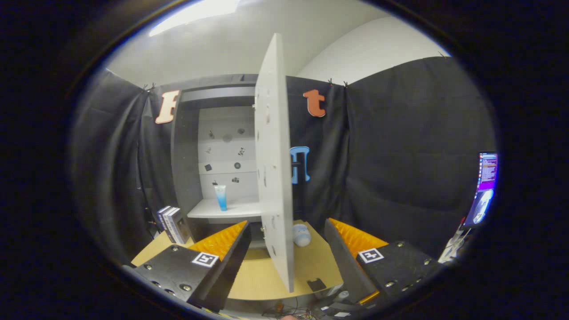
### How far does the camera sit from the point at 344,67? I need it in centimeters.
Approximately 110.1 cm

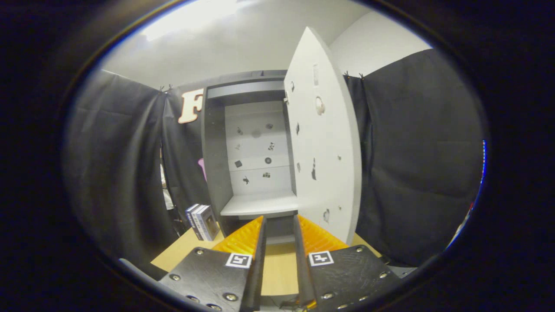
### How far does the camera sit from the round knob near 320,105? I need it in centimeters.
Approximately 23.3 cm

